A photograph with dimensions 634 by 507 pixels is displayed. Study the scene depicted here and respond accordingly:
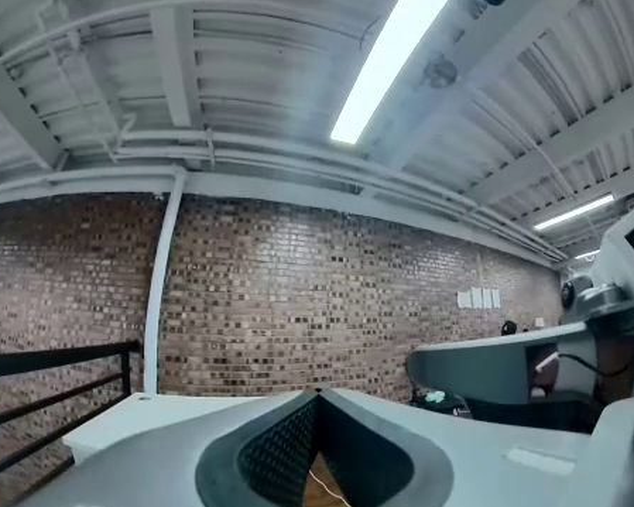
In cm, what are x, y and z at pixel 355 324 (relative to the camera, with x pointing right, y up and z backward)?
(37.2, -68.0, -196.6)

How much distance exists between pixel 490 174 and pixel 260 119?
2837 millimetres

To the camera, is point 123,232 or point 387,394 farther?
point 387,394

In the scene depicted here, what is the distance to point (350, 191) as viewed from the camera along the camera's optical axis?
8.226ft

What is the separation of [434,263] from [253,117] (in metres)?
2.593

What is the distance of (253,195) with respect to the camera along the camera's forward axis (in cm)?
208.5

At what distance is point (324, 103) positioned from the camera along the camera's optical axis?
68.47 inches

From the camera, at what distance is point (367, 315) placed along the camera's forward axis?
6.669ft

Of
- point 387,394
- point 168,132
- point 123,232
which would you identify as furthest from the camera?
point 387,394

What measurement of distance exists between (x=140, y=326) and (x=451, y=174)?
375.7cm

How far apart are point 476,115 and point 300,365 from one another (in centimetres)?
287.9

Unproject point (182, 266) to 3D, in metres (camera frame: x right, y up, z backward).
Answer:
(-1.165, -0.082, -1.684)

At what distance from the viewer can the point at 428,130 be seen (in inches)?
61.81

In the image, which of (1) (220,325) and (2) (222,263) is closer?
(1) (220,325)

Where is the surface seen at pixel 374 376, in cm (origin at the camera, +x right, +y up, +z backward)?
(58.0, -120.4, -184.5)

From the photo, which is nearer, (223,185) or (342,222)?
(223,185)

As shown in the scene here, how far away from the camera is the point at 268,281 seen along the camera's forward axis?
6.122 ft

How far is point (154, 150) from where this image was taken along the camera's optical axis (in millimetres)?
1560

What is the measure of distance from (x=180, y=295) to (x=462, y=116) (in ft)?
9.974

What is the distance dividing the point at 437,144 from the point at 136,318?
3356 millimetres

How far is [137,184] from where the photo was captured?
1.763 metres

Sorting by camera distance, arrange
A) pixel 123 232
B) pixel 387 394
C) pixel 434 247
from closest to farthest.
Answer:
pixel 123 232, pixel 387 394, pixel 434 247

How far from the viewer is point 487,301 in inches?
105.91
